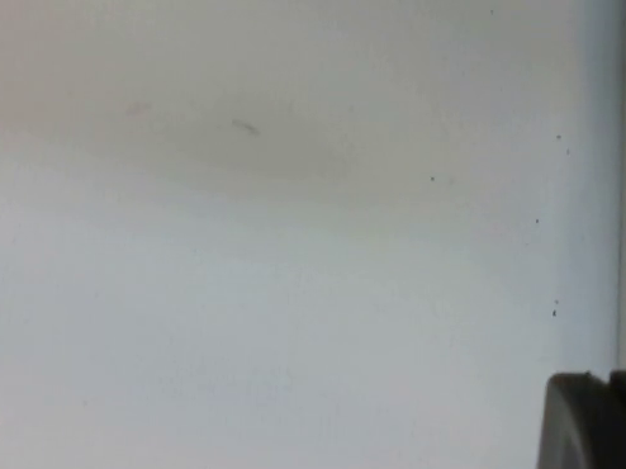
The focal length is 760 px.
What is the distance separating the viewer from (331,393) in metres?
0.203

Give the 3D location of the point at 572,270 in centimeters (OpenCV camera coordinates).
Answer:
(7.8, 1.1, 23.1)

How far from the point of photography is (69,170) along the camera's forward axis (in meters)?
0.189

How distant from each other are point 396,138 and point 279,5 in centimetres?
5.1

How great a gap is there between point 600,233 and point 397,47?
0.085 metres

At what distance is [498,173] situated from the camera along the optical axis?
23.0 centimetres

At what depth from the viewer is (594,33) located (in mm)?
249

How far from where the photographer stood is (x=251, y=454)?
19.3 cm

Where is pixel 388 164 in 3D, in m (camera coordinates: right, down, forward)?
(0.022, -0.020, 0.219)

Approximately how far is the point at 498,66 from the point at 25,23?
0.137m

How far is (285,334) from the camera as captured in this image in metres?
0.201

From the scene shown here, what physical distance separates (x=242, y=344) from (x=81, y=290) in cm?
4.2

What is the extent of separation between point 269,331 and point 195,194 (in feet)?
0.134

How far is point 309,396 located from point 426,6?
121 millimetres

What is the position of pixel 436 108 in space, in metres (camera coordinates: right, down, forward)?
(0.037, -0.038, 0.227)

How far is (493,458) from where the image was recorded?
0.217 metres

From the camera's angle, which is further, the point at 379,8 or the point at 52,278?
the point at 379,8

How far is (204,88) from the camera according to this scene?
0.671 feet

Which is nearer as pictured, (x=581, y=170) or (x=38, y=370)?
(x=38, y=370)

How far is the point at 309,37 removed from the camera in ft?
0.715
